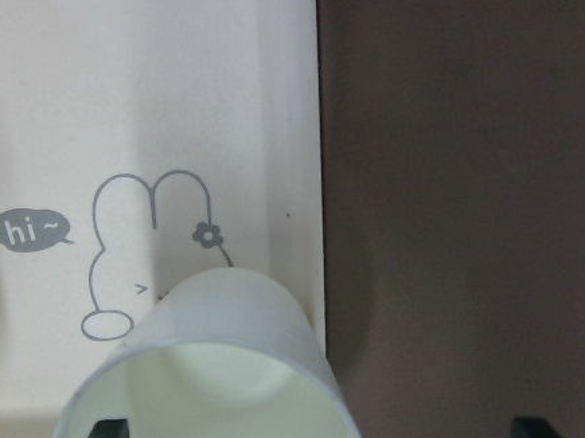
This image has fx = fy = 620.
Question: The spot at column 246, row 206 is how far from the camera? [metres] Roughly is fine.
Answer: 0.22 m

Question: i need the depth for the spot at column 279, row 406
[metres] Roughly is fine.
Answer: 0.23 m

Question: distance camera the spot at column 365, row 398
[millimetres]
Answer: 241 mm

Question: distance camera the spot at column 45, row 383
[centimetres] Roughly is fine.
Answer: 23 cm

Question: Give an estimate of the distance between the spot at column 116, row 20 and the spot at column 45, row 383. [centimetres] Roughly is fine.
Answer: 14 cm

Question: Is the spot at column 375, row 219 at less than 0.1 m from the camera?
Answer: no

